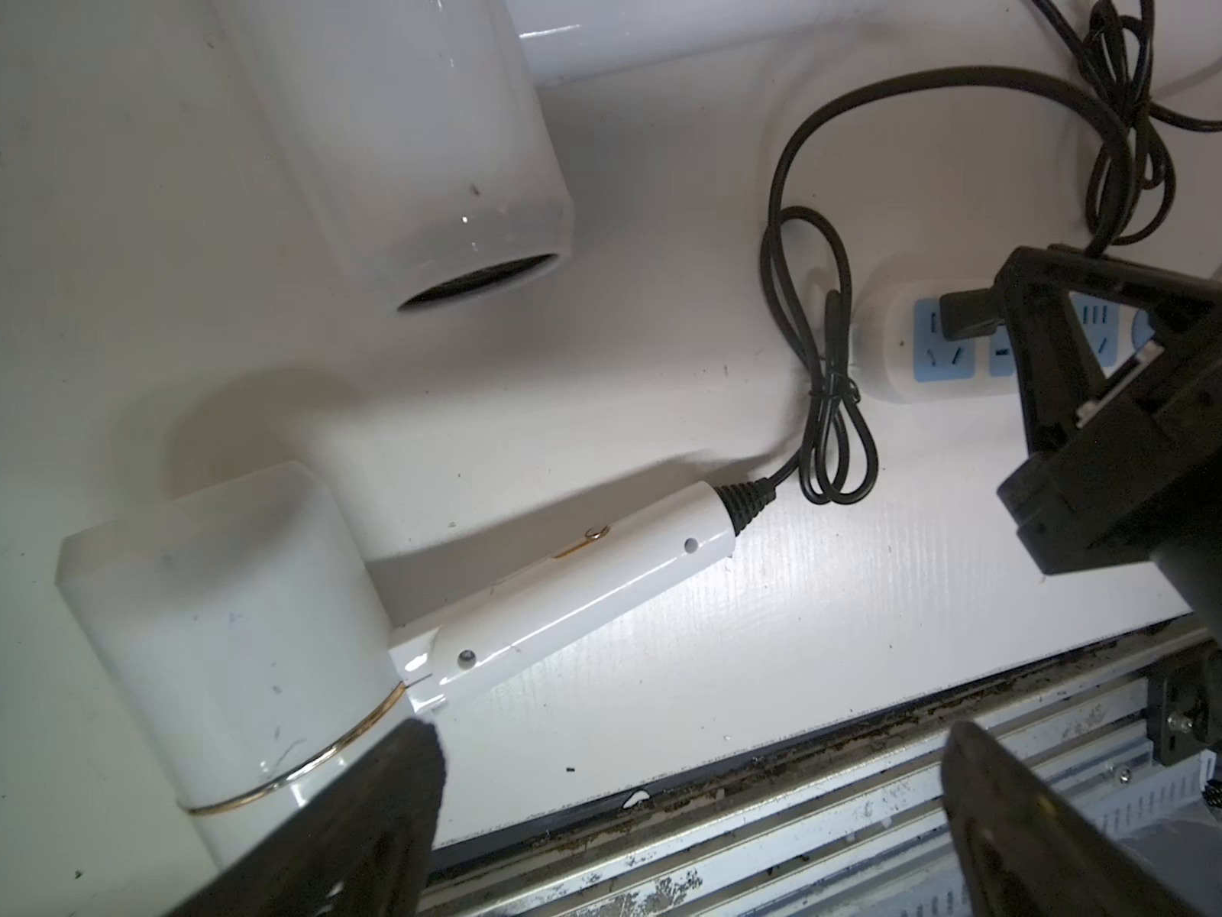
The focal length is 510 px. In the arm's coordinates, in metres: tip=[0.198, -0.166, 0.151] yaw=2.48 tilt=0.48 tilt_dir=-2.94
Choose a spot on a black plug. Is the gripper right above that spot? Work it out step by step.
Black plug: at (966, 315)
Going straight down, the gripper lands at: (600, 568)
Offset right in the picture: about 0.161 m
Offset up in the picture: about 0.093 m
Picture right, in the arm's axes = (cos(yaw), sin(yaw)) = (cos(2.48), sin(2.48)) = (-0.789, 0.614)
Picture up, in the arm's axes = (-sin(yaw), cos(yaw)) = (-0.614, -0.789)
Move = offset right * picture right + offset up * picture up = 0.161 * (-0.789, 0.614) + 0.093 * (-0.614, -0.789) = (-0.184, 0.025) m
New position = tip + move = (0.198, -0.166) + (-0.184, 0.025) = (0.014, -0.141) m
Distance to move = sqrt((-0.184)^2 + 0.025^2) = 0.186 m
Lined up (within 0.02 m)? 0.186 >= 0.02, so no
